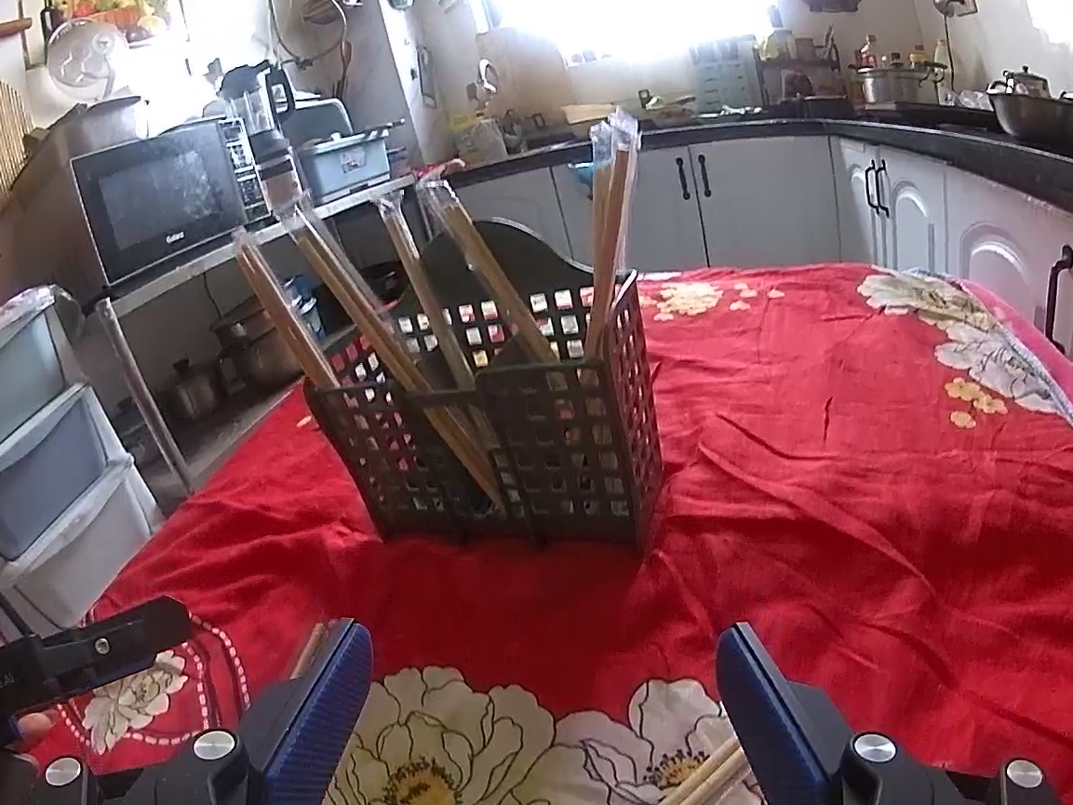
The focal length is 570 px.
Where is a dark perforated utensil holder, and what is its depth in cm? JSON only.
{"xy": [577, 460], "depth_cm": 27.1}
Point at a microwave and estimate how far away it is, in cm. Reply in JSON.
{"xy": [112, 216], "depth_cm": 69.7}
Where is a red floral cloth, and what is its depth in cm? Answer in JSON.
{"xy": [882, 489], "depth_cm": 25.0}
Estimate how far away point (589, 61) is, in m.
1.720
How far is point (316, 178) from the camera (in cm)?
125.9
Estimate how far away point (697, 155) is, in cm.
137.4
